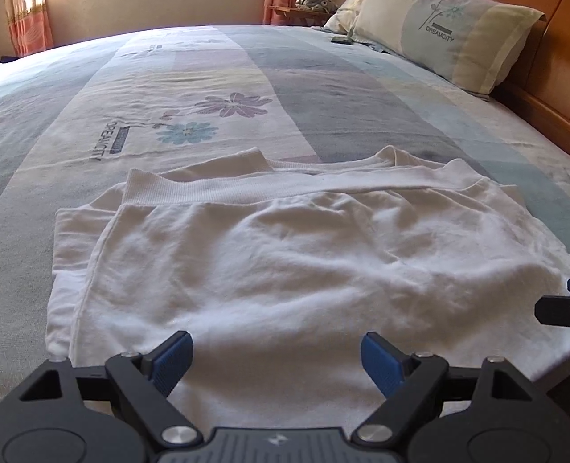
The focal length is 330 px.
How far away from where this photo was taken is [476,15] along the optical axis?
0.656 metres

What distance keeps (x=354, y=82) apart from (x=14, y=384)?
0.671 m

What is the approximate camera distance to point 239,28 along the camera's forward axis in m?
1.227

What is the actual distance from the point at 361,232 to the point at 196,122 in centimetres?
26.8

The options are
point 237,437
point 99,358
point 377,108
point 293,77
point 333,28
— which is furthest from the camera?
point 333,28

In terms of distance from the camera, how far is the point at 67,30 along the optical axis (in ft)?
5.616

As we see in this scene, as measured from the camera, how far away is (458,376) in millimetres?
84

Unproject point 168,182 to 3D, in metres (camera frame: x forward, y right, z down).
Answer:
(0.262, -0.096, -0.041)

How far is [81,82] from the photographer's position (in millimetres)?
533

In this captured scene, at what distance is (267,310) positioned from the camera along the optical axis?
0.181 meters

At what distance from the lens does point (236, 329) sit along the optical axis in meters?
0.168

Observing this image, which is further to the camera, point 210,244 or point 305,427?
point 210,244

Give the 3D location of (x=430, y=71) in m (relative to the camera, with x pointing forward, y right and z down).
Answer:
(0.882, 0.450, -0.506)

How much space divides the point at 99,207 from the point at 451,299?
27.9 centimetres

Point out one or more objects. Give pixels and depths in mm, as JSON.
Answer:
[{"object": "pillow", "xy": [450, 33], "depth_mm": 732}, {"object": "white sweatshirt", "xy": [280, 251], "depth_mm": 213}, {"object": "bed", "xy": [35, 158], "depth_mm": 308}]

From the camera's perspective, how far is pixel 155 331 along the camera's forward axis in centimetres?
16.3

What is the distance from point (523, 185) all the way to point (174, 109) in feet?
1.658

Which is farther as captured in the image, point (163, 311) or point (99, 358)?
point (163, 311)
